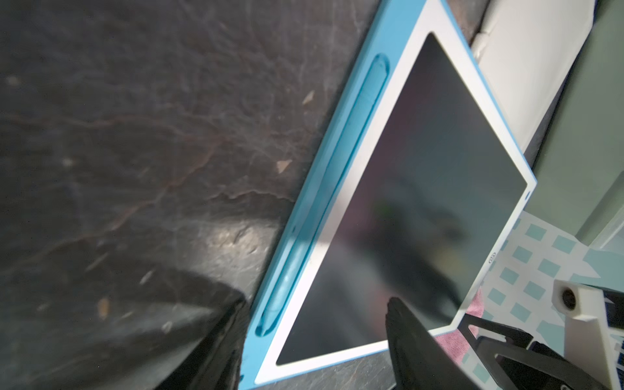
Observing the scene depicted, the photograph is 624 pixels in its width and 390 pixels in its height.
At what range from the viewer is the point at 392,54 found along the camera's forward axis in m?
0.082

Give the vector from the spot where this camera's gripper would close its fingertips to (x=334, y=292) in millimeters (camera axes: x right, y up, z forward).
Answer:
(13, -6, 34)

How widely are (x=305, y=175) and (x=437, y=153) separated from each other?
0.268 feet

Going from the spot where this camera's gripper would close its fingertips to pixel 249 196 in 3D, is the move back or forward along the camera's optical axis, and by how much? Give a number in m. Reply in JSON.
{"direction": "back", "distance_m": 0.022}

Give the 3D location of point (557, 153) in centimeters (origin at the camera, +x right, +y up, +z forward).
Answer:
(40.9, 5.7, 36.3)

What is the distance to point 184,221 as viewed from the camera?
0.065 metres

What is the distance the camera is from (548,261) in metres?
0.517

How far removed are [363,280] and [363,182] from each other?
71 millimetres

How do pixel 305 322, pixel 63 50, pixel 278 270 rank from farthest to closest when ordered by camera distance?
pixel 305 322, pixel 278 270, pixel 63 50

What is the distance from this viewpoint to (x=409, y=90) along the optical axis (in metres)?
0.093

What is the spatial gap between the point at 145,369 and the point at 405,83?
0.142 m

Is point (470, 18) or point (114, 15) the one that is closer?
point (114, 15)

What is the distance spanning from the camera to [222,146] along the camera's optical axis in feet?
0.205

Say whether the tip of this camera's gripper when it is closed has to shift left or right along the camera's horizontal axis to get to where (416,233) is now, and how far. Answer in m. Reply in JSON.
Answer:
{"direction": "right", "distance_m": 0.070}

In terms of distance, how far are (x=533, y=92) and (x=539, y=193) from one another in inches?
13.90

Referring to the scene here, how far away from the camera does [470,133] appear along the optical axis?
0.131 meters

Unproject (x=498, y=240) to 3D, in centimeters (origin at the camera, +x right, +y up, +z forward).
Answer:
(21.1, -5.3, 24.9)

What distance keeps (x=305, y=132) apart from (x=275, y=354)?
0.113 metres

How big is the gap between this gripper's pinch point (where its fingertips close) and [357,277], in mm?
49

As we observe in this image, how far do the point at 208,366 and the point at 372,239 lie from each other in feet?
0.302

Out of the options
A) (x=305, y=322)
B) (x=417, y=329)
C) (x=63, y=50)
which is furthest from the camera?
(x=305, y=322)

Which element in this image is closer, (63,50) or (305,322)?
(63,50)

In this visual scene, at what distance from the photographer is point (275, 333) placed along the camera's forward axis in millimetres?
111

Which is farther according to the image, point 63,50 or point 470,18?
point 470,18

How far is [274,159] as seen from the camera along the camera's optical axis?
0.241 feet

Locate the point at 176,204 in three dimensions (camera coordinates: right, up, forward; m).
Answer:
(-0.038, -0.004, 0.062)

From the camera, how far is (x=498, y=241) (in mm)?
251
